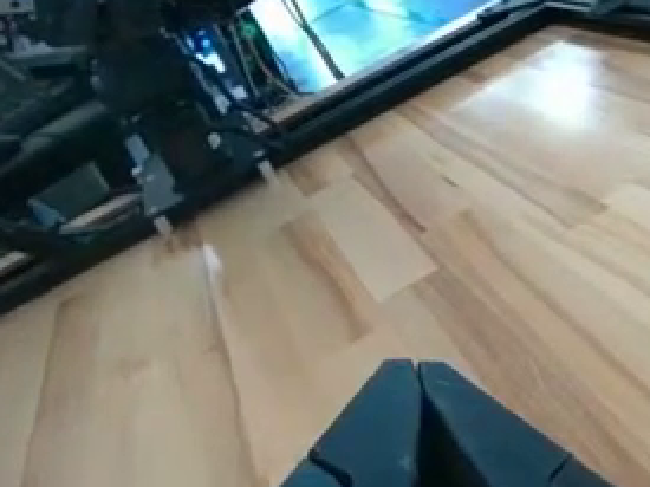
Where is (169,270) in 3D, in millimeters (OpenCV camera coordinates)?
(-127, 22, 630)

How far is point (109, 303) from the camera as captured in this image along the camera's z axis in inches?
24.64

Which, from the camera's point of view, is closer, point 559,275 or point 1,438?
point 559,275

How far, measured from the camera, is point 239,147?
72.6 cm

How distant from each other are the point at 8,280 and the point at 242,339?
1.204 feet

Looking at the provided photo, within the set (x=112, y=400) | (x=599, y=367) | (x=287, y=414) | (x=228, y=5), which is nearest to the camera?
(x=599, y=367)

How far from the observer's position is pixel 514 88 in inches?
25.40

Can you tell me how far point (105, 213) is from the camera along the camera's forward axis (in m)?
0.802

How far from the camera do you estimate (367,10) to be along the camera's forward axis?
478.8 centimetres

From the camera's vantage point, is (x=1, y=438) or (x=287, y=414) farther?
(x=1, y=438)

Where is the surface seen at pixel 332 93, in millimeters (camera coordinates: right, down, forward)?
(8, -150, 775)

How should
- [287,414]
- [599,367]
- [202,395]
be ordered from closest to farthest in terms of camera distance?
[599,367] → [287,414] → [202,395]

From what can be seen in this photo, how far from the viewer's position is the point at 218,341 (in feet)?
1.605

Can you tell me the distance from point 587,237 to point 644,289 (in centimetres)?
6.2

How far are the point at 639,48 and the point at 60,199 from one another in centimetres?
78.7

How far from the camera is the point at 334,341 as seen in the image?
0.429 m

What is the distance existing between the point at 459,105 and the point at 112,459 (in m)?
0.415

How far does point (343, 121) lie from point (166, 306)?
0.268 meters

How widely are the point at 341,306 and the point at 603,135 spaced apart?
0.689ft

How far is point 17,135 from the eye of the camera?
1.072 metres

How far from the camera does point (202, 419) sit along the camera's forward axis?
42.2 centimetres

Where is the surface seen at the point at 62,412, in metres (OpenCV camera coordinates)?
(-0.169, 0.110, 0.498)

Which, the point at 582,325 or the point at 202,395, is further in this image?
the point at 202,395
